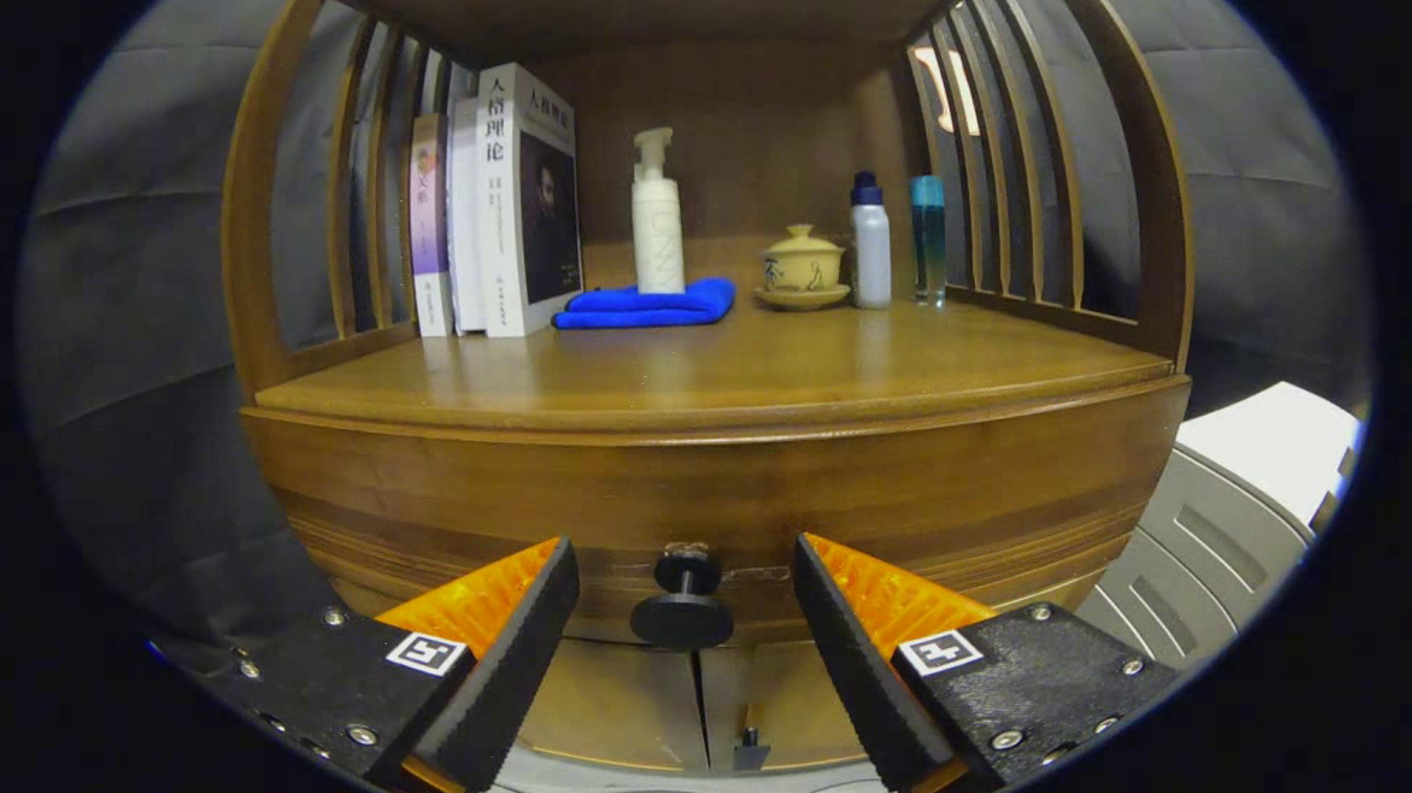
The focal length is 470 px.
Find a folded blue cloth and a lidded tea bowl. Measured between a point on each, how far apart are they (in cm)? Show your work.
Folded blue cloth: pixel (647, 307), depth ~ 36.1 cm
Lidded tea bowl: pixel (803, 265), depth ~ 38.1 cm
Gap across the image ~ 13.7 cm
Depth gap = 38.1 - 36.1 = 2.0 cm
Straight-line distance = sqrt(gap across the image**2 + depth gap**2) = sqrt(13.7**2 + 2.0**2) = 13.8 cm
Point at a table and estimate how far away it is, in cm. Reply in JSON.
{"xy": [730, 378], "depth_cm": 20.6}
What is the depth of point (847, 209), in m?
0.480
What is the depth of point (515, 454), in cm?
16.6
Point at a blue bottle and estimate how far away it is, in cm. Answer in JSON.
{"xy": [927, 237], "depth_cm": 39.6}
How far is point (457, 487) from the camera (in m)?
0.171
